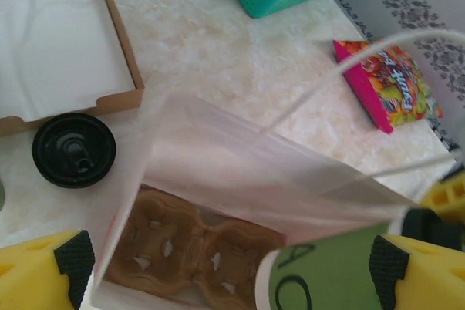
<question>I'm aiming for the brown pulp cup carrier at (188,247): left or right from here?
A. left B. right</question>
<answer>A</answer>
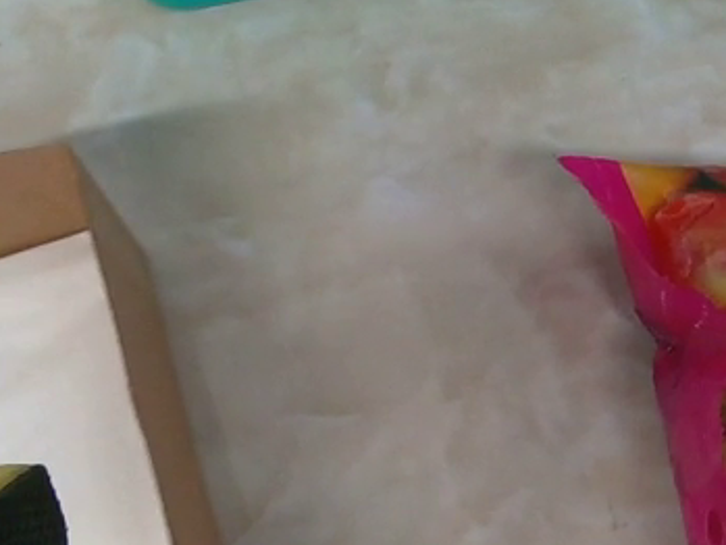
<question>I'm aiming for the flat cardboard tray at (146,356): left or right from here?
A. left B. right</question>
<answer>A</answer>
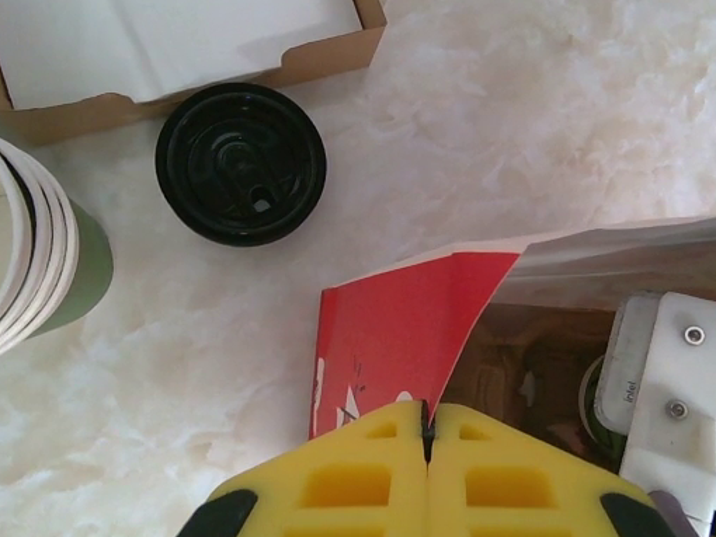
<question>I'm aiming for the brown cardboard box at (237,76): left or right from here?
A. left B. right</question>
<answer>A</answer>
